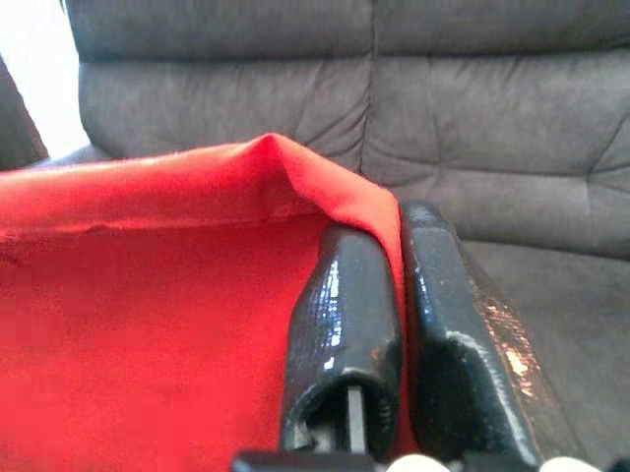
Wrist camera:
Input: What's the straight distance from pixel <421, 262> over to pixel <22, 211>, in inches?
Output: 3.8 inches
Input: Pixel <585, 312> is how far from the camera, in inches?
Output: 21.3 inches
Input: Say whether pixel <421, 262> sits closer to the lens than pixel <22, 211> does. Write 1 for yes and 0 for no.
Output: 1
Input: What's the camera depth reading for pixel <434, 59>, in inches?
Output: 26.7 inches
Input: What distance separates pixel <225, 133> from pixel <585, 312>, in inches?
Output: 26.9 inches
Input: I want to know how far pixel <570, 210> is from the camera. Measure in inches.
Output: 25.6 inches
